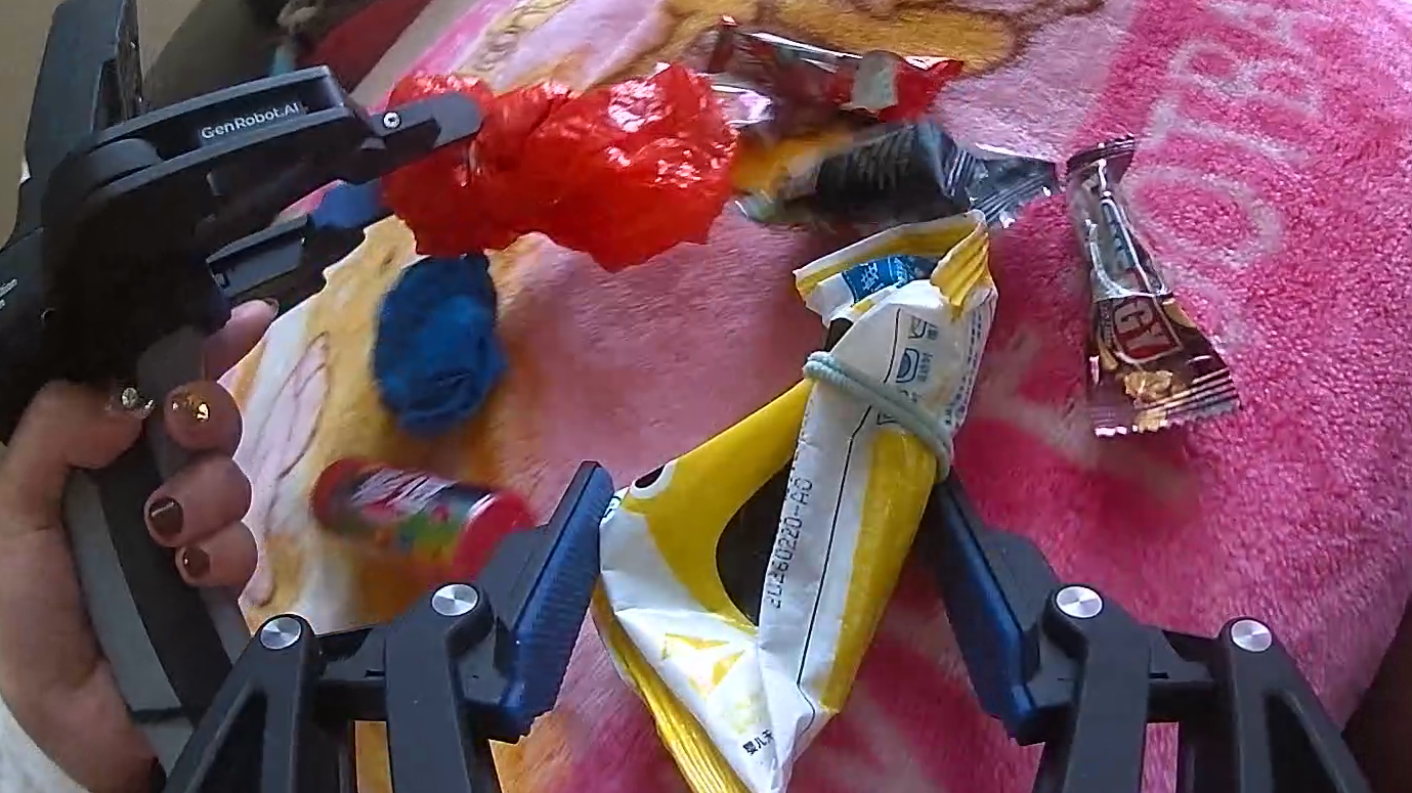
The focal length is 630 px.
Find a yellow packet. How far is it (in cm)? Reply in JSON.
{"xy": [739, 695], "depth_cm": 8.8}
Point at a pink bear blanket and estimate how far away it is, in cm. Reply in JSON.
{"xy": [1240, 519], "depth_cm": 9.4}
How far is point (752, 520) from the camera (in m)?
0.106
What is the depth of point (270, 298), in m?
0.169
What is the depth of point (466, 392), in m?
0.182
